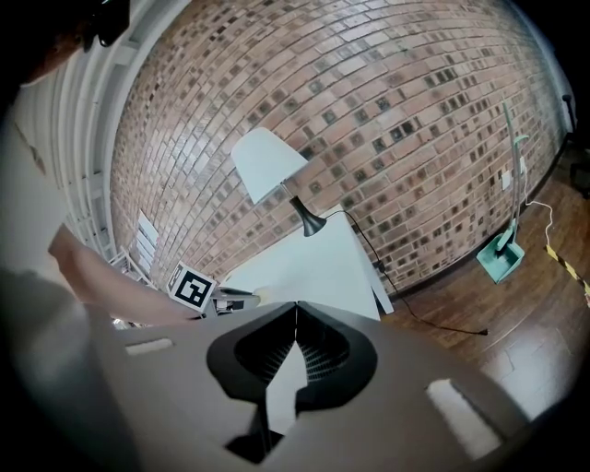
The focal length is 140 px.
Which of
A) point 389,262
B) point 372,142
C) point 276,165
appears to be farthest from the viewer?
point 389,262

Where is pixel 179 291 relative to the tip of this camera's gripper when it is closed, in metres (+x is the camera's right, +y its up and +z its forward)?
(-0.195, -0.047, 0.080)

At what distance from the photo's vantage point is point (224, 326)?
0.204 feet

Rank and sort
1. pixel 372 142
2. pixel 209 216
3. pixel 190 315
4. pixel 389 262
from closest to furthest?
pixel 190 315
pixel 372 142
pixel 389 262
pixel 209 216

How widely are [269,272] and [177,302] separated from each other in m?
0.291

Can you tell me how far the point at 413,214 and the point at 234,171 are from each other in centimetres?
79.7

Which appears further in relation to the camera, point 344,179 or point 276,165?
point 344,179

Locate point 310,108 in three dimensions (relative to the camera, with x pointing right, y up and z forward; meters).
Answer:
(0.046, 0.443, 0.394)

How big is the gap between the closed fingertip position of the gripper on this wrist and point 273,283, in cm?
28.5

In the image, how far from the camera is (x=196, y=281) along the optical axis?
21.0 cm

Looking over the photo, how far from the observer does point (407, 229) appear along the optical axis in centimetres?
52.9

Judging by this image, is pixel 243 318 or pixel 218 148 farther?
pixel 218 148

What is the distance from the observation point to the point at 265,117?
1.410 feet

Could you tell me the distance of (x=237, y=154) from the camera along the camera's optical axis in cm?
35.0

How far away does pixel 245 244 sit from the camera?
735 millimetres

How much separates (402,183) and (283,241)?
0.555 meters

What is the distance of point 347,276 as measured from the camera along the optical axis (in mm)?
226

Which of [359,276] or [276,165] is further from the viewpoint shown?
[276,165]

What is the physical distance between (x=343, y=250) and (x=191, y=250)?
40.88 inches

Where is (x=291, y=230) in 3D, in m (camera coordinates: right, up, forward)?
(-0.025, 0.016, 0.641)

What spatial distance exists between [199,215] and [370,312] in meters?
0.874

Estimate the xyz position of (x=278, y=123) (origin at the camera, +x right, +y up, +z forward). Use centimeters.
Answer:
(-6.8, 41.0, 43.5)

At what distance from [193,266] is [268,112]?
1.161 m

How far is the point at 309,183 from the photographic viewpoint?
52.9 cm

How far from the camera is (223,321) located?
0.220 ft

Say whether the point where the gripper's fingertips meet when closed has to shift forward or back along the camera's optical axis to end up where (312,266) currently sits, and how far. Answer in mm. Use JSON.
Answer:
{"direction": "forward", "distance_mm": 210}

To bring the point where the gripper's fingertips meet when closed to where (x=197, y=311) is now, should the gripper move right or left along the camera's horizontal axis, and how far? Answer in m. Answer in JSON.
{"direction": "left", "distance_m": 0.170}
